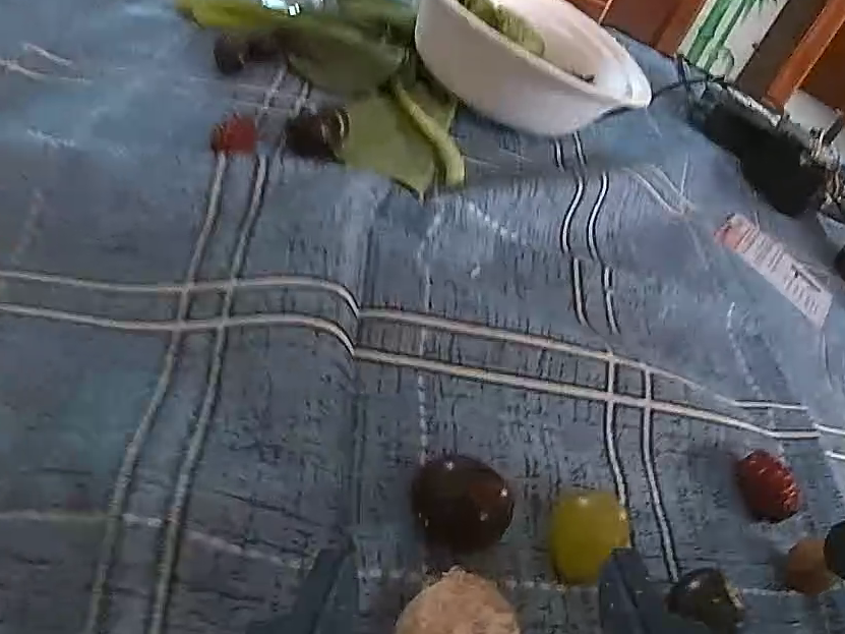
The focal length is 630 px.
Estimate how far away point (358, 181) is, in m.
0.216
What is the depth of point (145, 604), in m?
0.119
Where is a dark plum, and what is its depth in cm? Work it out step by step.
Location: (460, 504)
Opposite edges: (449, 452), (476, 557)
Span in pixels = √((476 − 449)² + (557 − 452)²) = 108 px
Actual span ≈ 3.0 cm
Depth = focal length × actual span / span in pixels = 630 × 3.0 / 108 = 17.5 cm
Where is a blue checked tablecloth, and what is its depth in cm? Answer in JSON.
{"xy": [177, 428], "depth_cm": 15.2}
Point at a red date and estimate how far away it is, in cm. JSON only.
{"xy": [770, 484], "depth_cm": 21.4}
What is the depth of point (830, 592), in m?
0.208
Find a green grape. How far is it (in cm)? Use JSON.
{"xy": [588, 534], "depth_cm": 17.0}
